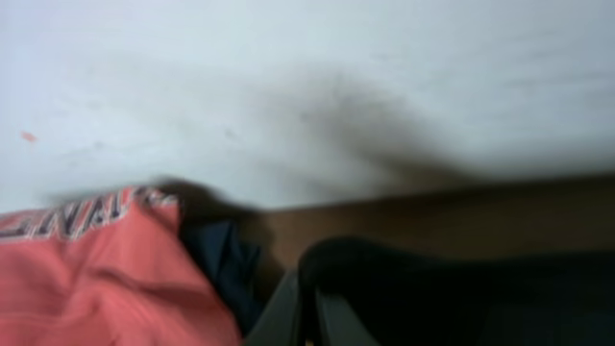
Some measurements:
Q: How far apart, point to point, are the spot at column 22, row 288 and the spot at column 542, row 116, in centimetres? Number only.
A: 40.8
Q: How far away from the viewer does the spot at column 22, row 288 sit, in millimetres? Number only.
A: 211
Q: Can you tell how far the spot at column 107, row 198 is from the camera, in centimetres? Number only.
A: 26.6
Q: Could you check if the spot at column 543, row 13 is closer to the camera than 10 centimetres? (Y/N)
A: N
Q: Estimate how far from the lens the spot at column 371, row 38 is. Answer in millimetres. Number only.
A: 199
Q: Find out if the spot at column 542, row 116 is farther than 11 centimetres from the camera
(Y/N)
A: Y
